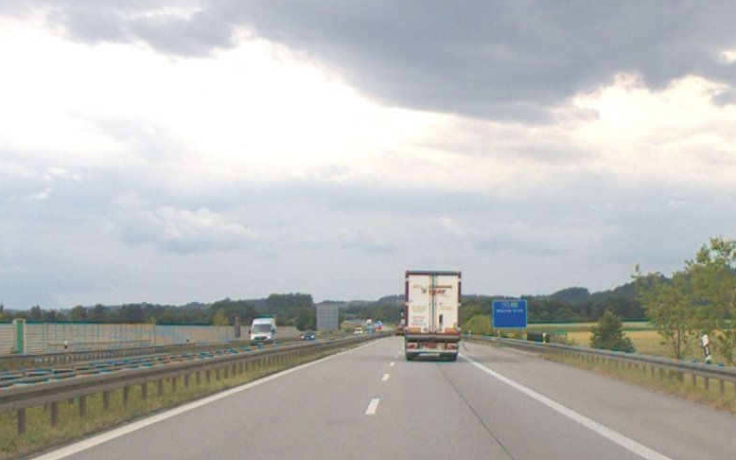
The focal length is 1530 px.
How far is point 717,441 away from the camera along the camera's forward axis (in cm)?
2074

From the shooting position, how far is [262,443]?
1976cm

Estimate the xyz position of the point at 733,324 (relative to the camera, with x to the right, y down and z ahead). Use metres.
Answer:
(13.07, 3.21, 54.15)

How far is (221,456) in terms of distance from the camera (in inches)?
708

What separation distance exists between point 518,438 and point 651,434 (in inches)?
103

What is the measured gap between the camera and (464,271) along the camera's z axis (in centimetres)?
6985

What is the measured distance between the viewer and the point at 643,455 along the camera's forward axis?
18146 millimetres

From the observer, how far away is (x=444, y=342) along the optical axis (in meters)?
69.6

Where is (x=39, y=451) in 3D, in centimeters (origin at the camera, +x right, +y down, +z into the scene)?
(-402, 259, 1868)

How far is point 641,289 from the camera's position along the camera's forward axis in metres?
73.7

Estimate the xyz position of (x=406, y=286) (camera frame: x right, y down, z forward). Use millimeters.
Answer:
(1767, 2431, 69473)

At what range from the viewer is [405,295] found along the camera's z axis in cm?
6954

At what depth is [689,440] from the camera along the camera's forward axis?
822 inches
